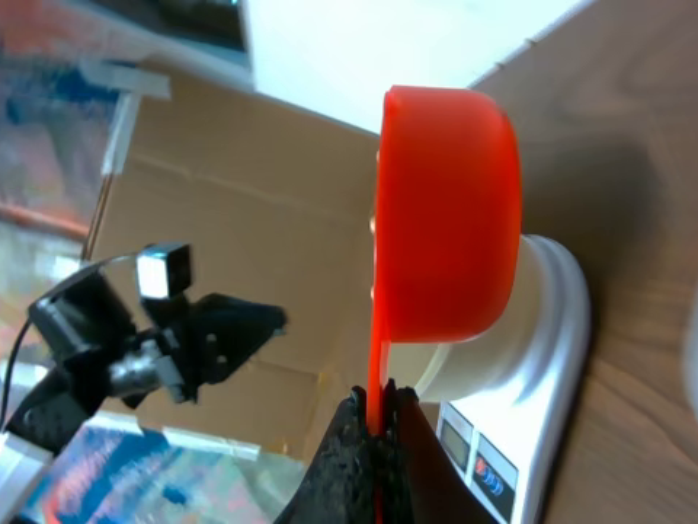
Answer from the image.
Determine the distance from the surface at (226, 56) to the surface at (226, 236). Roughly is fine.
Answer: 0.42 metres
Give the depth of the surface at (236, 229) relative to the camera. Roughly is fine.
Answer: 1.11 metres
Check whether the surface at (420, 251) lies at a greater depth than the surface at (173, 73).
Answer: no
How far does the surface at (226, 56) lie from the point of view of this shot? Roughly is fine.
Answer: 1.09 metres
